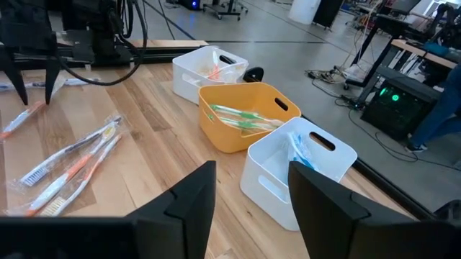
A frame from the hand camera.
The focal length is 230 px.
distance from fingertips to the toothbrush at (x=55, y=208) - 317mm
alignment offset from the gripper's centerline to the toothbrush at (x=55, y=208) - left: 239mm and down: 145mm
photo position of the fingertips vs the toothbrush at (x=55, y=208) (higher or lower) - higher
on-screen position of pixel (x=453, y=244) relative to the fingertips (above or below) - below
